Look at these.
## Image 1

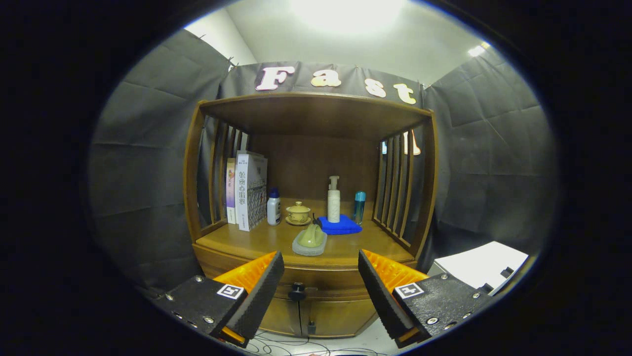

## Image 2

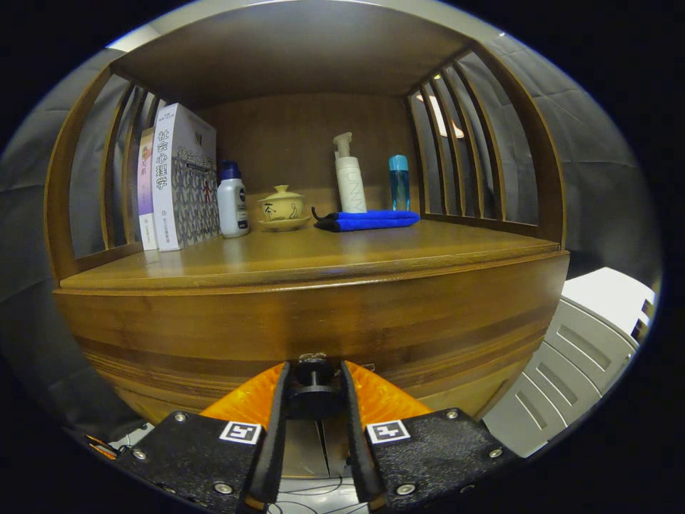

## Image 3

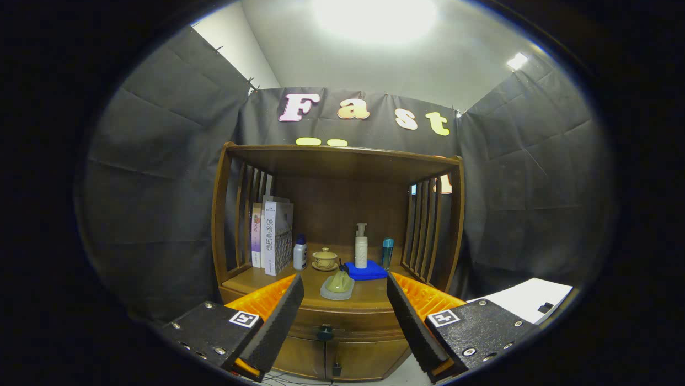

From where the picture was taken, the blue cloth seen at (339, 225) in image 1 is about 49.0 centimetres away.
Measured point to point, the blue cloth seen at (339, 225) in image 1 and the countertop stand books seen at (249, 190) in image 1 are 29.6 centimetres apart.
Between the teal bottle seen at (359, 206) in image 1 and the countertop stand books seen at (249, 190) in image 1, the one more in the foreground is the countertop stand books.
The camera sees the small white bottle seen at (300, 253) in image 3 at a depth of 51.8 centimetres.
